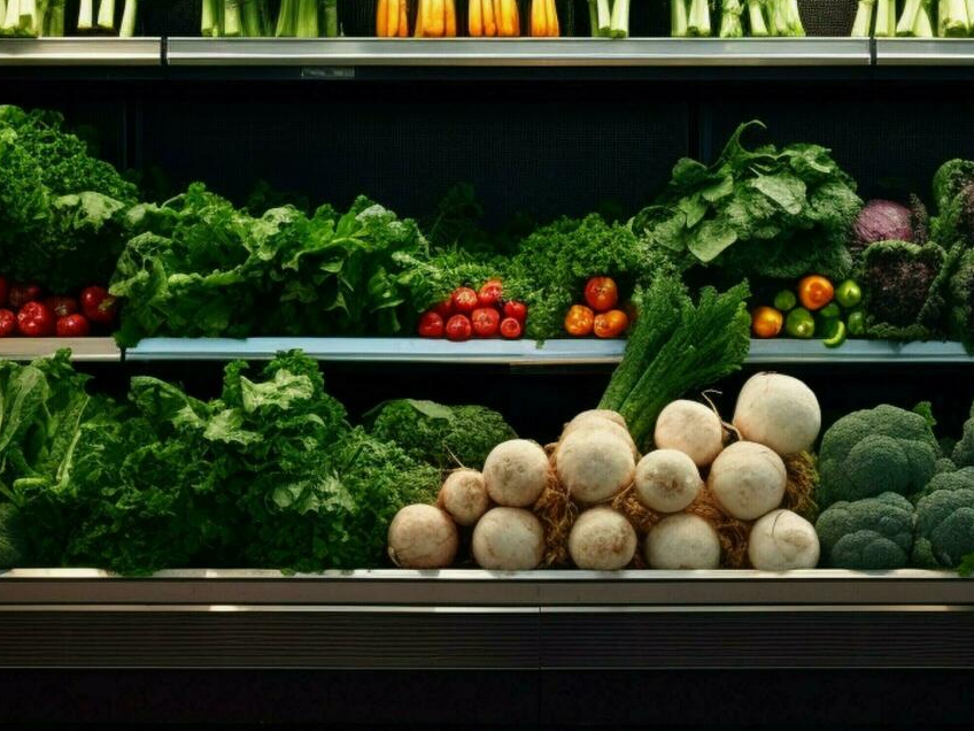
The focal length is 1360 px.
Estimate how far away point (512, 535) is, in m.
3.719
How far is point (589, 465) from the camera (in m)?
3.742
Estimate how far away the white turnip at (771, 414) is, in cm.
394.7
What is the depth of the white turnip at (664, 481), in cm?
373.2
